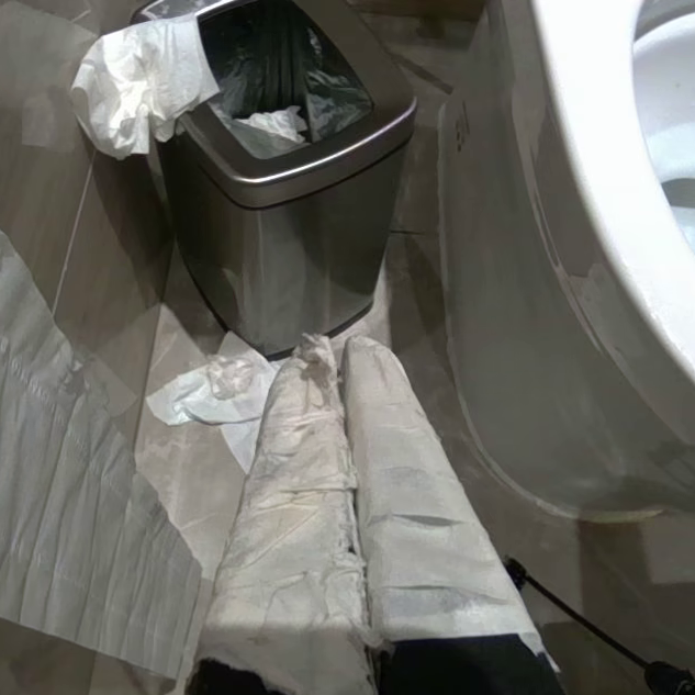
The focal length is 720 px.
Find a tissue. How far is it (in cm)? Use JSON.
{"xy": [143, 80], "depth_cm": 55.6}
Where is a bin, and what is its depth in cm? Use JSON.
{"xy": [280, 201], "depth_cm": 55.3}
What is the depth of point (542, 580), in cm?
69.8
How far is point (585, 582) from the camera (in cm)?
69.5
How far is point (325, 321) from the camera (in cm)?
77.5
